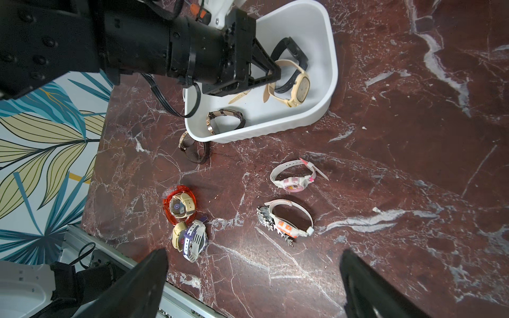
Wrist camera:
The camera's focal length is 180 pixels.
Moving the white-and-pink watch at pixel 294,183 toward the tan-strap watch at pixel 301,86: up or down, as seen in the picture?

up

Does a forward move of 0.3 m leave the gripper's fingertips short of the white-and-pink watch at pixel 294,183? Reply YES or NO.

NO

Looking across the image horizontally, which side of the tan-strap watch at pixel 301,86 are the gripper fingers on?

left

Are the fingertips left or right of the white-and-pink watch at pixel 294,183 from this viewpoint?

left

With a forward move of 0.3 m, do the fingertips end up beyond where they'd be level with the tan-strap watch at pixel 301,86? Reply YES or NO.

YES

